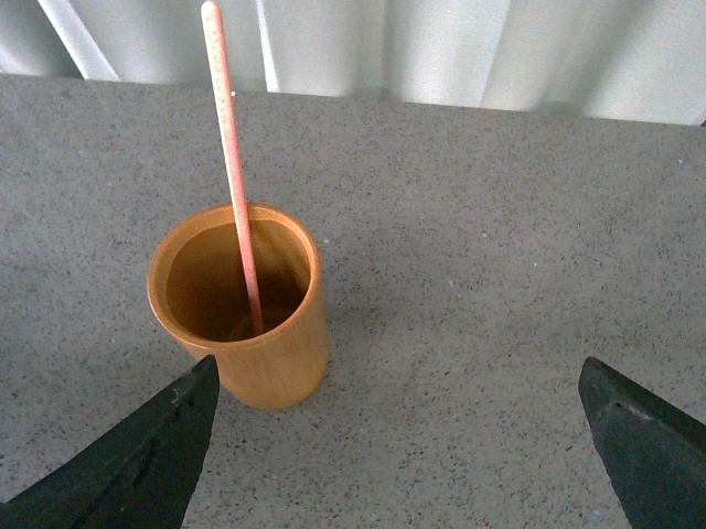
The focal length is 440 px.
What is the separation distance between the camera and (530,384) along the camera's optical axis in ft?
1.043

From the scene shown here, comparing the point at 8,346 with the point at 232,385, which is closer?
the point at 232,385

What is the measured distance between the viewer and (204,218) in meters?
0.226

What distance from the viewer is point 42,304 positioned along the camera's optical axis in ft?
1.135

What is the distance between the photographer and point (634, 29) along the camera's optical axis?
0.383 meters

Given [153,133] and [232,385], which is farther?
[153,133]

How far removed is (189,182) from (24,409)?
0.720 ft

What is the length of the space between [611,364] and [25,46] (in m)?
0.631

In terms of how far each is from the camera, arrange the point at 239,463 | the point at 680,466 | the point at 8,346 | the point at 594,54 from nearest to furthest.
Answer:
the point at 680,466 < the point at 239,463 < the point at 8,346 < the point at 594,54

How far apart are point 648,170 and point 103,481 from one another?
491mm

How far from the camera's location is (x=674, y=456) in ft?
0.238

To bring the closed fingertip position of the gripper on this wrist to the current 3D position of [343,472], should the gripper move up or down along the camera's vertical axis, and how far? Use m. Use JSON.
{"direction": "down", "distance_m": 0.112}

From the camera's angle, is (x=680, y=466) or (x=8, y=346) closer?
(x=680, y=466)

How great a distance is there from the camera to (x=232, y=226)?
235 mm

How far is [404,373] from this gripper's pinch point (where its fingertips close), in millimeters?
228

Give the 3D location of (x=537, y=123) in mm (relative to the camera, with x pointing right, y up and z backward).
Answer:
(187, 149, -443)

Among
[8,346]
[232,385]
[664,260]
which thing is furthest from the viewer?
[664,260]

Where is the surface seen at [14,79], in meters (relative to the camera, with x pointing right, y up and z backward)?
(-0.366, 0.206, -0.470)

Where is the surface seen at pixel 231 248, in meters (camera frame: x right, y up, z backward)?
(-0.069, 0.012, -0.246)

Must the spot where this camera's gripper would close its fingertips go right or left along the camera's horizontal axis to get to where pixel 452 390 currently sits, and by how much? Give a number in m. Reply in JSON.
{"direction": "right", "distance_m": 0.063}

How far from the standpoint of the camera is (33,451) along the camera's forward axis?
29.6cm

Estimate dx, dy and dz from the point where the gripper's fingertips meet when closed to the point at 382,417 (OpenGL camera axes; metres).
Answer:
(0.012, -0.080, -0.206)

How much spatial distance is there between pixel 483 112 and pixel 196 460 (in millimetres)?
445

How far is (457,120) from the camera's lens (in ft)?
1.458

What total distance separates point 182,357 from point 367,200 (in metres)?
0.202

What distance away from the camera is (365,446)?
29.7 centimetres

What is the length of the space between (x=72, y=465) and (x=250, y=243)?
172 millimetres
